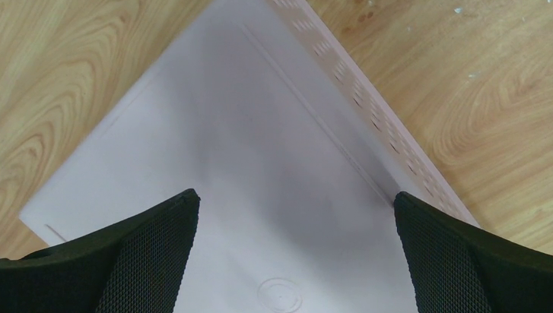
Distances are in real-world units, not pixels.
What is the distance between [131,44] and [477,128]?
0.795 feet

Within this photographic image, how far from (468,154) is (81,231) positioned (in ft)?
0.79

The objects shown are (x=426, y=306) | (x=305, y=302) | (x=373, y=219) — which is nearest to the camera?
(x=426, y=306)

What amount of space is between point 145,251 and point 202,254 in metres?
0.08

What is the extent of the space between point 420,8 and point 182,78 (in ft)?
0.47

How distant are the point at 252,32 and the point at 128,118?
0.07 metres

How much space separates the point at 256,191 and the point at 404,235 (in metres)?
0.07

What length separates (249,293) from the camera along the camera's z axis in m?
0.18

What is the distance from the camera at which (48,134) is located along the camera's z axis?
280 millimetres

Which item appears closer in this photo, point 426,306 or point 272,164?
point 426,306

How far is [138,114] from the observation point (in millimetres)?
157

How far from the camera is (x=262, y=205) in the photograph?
0.16 m

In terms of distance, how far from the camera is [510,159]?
20.7 cm

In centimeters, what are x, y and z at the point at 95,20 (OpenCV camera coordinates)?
(-12.6, -9.5, 23.5)

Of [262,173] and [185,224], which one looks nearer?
[185,224]

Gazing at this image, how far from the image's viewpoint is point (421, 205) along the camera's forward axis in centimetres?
11.7

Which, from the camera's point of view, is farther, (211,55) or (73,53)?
(73,53)

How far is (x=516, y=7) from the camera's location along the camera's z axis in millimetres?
176

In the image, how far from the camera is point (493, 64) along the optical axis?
0.621 ft

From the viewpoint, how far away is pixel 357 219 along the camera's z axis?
0.507ft

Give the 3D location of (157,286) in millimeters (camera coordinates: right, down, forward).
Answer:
(-38, 42, 107)

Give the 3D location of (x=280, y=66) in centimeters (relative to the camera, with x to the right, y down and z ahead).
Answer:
(0.2, -3.7, 13.7)

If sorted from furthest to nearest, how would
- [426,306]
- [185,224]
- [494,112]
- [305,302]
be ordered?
[494,112] → [305,302] → [185,224] → [426,306]
